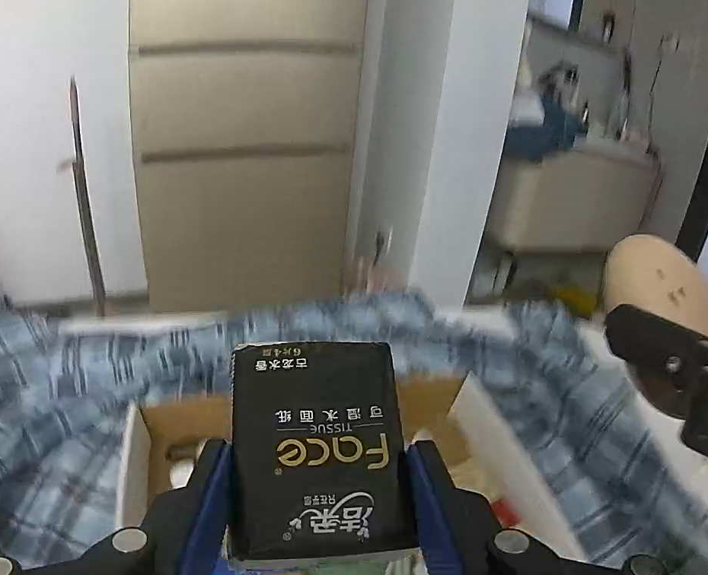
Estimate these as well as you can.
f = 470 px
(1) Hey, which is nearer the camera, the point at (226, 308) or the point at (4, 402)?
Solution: The point at (4, 402), by the look of it.
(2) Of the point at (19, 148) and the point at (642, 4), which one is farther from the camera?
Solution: The point at (642, 4) is the more distant one.
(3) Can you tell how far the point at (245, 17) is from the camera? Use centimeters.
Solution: The point at (245, 17) sits about 87 cm away.
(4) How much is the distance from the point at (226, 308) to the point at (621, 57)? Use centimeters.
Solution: About 204 cm apart.
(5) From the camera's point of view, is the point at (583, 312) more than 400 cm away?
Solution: No.
